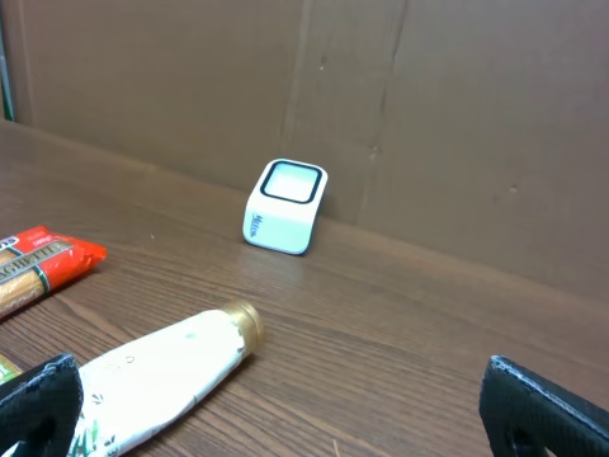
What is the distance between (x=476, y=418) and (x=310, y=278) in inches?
8.66

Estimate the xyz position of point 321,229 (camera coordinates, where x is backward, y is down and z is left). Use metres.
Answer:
(-0.623, 0.001, -0.025)

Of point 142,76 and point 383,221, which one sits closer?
point 383,221

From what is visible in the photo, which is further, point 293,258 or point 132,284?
point 293,258

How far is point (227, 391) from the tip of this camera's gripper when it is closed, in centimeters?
24.8

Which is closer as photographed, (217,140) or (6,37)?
(217,140)

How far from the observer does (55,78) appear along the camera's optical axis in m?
0.818

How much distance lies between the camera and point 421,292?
505 mm

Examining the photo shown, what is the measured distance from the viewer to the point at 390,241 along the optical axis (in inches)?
24.42

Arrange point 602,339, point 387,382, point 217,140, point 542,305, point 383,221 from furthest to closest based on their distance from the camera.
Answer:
point 217,140 → point 383,221 → point 542,305 → point 602,339 → point 387,382

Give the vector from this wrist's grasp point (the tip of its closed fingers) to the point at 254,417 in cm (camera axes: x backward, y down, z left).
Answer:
(-20.8, 10.5, 3.1)

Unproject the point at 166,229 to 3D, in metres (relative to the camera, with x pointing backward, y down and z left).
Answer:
(-0.541, 0.001, 0.185)

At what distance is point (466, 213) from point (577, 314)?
0.179 m

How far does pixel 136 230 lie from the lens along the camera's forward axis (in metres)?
0.524

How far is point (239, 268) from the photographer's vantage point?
1.583ft

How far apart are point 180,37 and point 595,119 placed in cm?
60.5

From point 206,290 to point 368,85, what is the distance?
0.362m

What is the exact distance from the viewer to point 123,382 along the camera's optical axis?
0.833 feet

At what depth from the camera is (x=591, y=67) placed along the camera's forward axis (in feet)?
1.591

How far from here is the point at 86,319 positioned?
361 millimetres

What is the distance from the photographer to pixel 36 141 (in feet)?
2.547

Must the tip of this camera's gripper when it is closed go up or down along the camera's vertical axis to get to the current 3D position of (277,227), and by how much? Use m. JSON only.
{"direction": "up", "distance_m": 0.035}

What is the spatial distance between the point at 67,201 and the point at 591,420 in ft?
2.078

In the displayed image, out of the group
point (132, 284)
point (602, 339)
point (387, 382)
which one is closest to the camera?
point (387, 382)

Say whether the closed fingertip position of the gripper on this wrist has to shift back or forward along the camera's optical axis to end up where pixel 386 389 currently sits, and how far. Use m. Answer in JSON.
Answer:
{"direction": "forward", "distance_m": 0.257}

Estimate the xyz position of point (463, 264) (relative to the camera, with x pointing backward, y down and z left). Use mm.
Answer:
(-594, 51, -223)

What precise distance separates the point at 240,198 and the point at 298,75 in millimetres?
214
